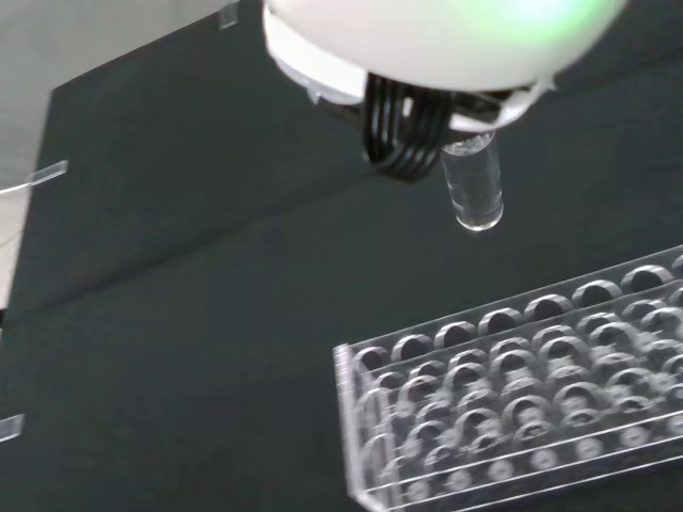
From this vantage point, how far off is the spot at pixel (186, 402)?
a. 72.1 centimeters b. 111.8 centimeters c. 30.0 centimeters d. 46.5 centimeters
d.

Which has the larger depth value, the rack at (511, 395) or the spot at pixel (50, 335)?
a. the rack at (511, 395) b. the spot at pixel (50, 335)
b.

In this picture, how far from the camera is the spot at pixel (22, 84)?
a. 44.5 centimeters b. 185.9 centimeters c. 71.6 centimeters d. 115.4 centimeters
d.

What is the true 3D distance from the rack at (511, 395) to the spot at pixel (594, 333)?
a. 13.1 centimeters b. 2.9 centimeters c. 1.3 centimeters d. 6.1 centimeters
d.

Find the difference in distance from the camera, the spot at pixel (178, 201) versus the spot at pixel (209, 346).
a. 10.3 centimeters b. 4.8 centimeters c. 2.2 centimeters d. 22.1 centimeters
a.

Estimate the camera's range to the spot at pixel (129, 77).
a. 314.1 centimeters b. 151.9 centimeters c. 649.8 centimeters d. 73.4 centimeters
d.

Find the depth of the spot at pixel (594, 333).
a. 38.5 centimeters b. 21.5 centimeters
a.

